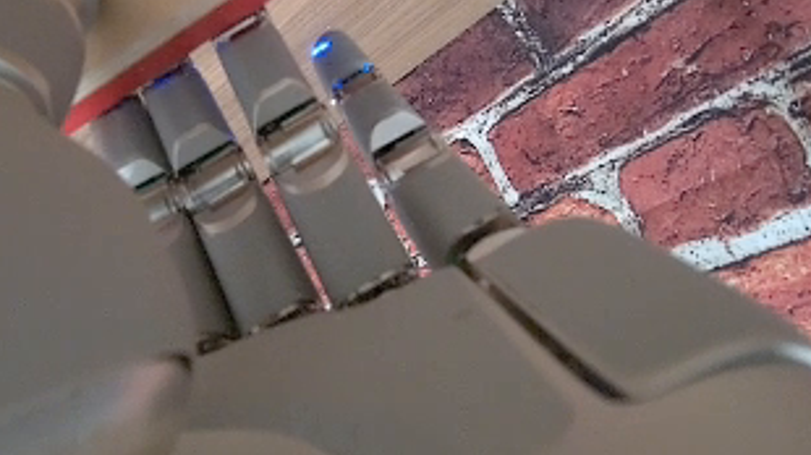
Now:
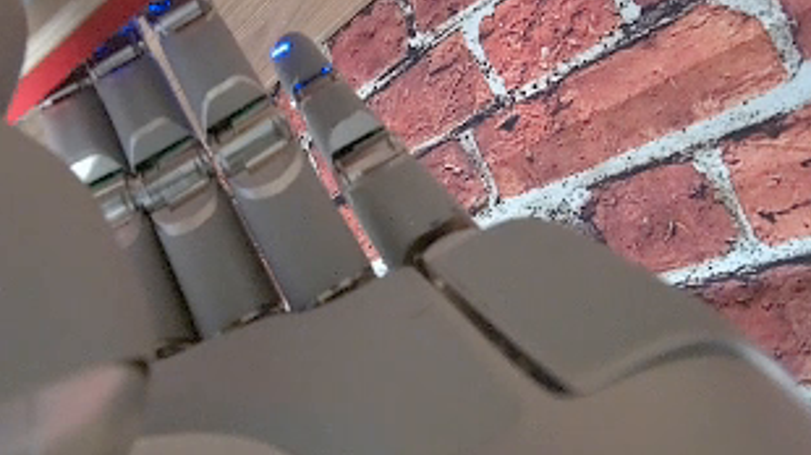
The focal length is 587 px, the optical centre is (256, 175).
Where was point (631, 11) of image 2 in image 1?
[511, 196]
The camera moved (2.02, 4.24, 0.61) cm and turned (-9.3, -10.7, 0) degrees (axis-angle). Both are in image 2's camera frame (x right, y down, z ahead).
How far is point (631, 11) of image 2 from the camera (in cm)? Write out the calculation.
Same point in image 1: (511, 196)
Lens distortion: small, but non-square pixels can throw off triangulation
Estimated depth ≈ 35.6 cm
